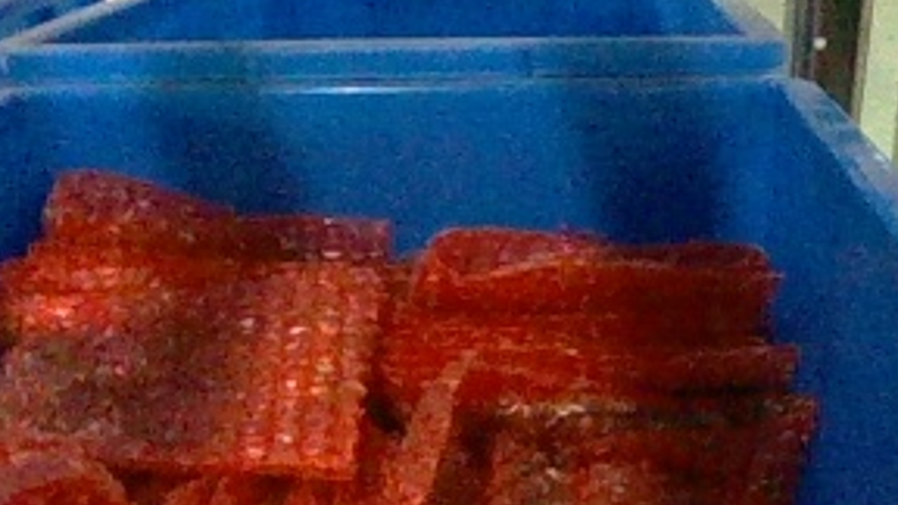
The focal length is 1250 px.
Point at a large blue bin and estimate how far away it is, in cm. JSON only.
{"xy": [556, 10], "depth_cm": 97.9}
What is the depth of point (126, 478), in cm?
38.4
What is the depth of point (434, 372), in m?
0.43
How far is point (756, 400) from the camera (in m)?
0.45
